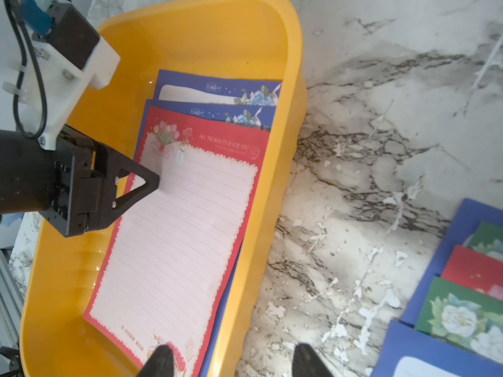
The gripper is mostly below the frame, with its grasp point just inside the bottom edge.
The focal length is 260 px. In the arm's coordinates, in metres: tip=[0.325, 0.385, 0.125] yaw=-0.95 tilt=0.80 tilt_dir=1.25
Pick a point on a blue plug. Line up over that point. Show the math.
Blue plug: pixel (35, 15)
Where the gripper would land: (307, 309)
Offset right in the image ≈ -0.114 m
Offset up in the image ≈ 0.167 m
Image right, in the arm's axes = (cos(yaw), sin(yaw)) = (cos(-0.95), sin(-0.95)) = (0.582, -0.813)
Image up, in the arm's axes = (-sin(yaw), cos(yaw)) = (0.813, 0.582)
Move = offset right * image right + offset up * image up = -0.114 * (0.582, -0.813) + 0.167 * (0.813, 0.582) = (0.069, 0.190) m
Target = tip + move = (0.325, 0.385) + (0.069, 0.190) = (0.394, 0.575) m
Distance to move = sqrt(0.069^2 + 0.190^2) = 0.202 m
Lined up before the move (within 0.02 m)? 0.202 >= 0.02, so no
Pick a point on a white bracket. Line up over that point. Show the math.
White bracket: pixel (71, 79)
Where the gripper would land: (307, 309)
Offset right in the image ≈ -0.117 m
Offset up in the image ≈ 0.144 m
Image right, in the arm's axes = (cos(yaw), sin(yaw)) = (cos(-0.95), sin(-0.95)) = (0.582, -0.813)
Image up, in the arm's axes = (-sin(yaw), cos(yaw)) = (0.813, 0.582)
Move = offset right * image right + offset up * image up = -0.117 * (0.582, -0.813) + 0.144 * (0.813, 0.582) = (0.049, 0.179) m
Target = tip + move = (0.325, 0.385) + (0.049, 0.179) = (0.374, 0.564) m
Distance to move = sqrt(0.049^2 + 0.179^2) = 0.186 m
Lined up before the move (within 0.02 m)? 0.186 >= 0.02, so no
